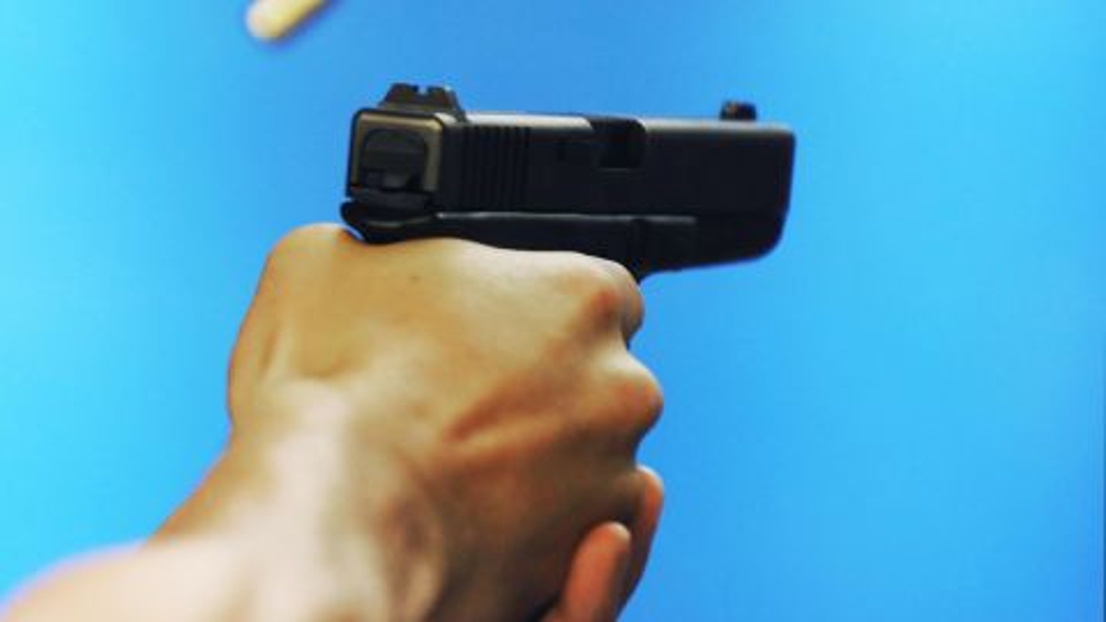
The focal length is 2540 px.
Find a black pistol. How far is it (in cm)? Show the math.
Pixel: (567, 183)
Endpoints: (351, 164), (789, 196)
Apparent size = √((789 - 351)² + (196 - 164)²) = 439 px
Physical size ≈ 15.5 cm
Distance from the camera = focal length × physical size / apparent size = 2540 × 15.5 / 439 = 89.7 cm
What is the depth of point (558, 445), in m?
0.784
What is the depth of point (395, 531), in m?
0.733
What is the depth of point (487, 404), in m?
0.767
